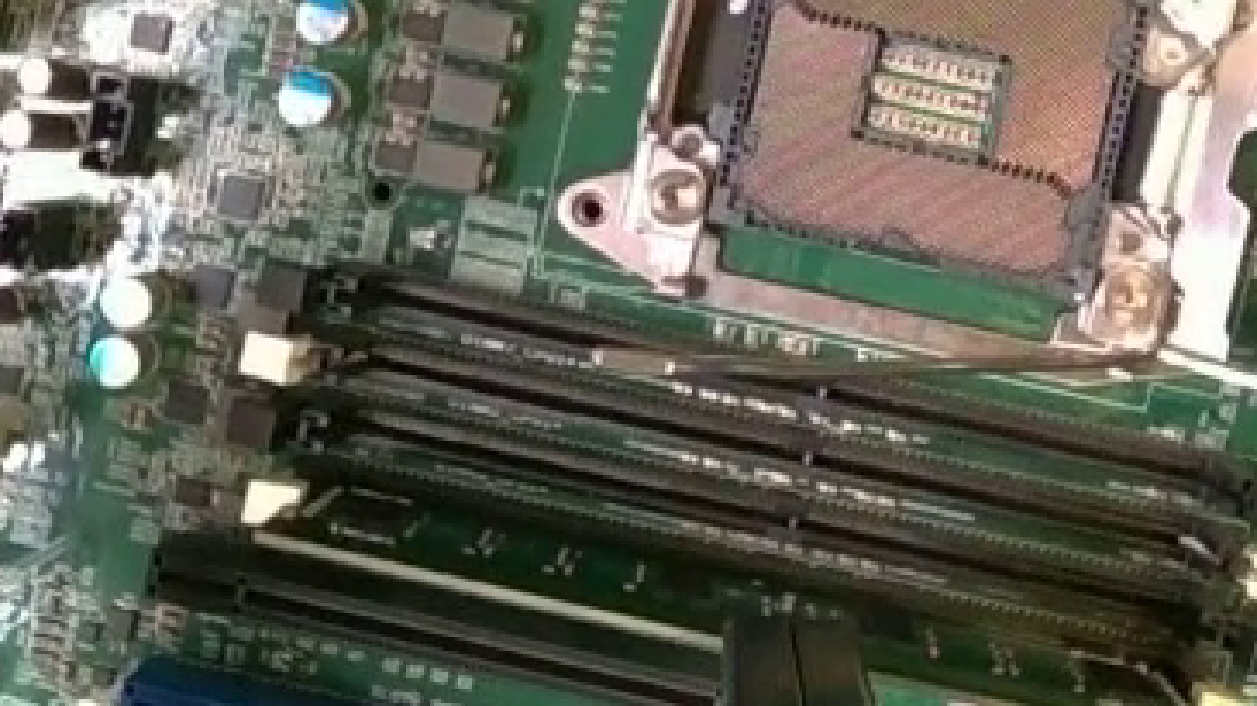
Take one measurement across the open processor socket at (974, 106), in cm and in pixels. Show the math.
Actual size ≈ 8.5 cm
Opposite edges: (663, 38), (1231, 163)
Apparent size = √((1231 - 663)² + (163 - 38)²) = 582 px
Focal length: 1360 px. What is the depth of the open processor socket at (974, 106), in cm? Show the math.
Depth = focal length · actual size / apparent size = 1360 · 8.5 / 582 = 19.9 cm
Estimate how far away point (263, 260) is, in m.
0.212
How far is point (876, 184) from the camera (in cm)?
20.7
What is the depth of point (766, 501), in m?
0.207
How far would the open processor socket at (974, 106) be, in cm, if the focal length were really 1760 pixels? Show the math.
Depth = focal length · actual size / apparent size = 1760 · 8.5 / 582 = 25.7 cm
